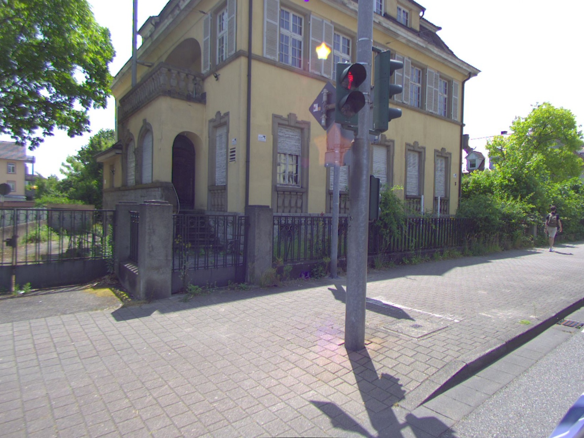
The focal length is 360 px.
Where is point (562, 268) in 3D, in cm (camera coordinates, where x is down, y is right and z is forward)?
(129, 730, 956)

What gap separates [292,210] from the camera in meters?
12.4

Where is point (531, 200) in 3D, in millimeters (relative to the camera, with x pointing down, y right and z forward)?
(-911, 12314, 18166)

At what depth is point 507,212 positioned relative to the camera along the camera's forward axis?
15784 millimetres

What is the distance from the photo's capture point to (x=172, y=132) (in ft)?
41.1

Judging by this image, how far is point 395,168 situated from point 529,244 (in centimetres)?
681

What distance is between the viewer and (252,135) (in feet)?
37.3

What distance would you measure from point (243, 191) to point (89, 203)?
36077mm

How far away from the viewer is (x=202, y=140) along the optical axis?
1321cm

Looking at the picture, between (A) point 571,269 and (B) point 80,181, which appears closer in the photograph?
(A) point 571,269

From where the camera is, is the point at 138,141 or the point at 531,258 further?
the point at 138,141

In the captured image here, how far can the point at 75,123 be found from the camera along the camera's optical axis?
54.4 ft

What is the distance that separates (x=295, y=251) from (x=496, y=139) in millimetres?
32312

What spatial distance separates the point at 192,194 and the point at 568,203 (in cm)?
2091

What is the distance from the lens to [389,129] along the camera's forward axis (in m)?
3.95

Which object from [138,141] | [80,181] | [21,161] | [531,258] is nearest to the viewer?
[531,258]

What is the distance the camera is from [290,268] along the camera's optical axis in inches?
285

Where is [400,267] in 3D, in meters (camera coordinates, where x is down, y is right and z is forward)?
(1.19, 2.76, 9.17)

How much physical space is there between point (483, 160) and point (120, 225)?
50021 mm

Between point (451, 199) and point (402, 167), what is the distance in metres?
4.42

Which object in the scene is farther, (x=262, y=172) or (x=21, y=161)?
(x=21, y=161)

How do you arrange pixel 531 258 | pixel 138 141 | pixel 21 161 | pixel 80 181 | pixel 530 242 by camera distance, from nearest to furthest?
pixel 531 258 → pixel 138 141 → pixel 530 242 → pixel 80 181 → pixel 21 161

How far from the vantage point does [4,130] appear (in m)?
18.4
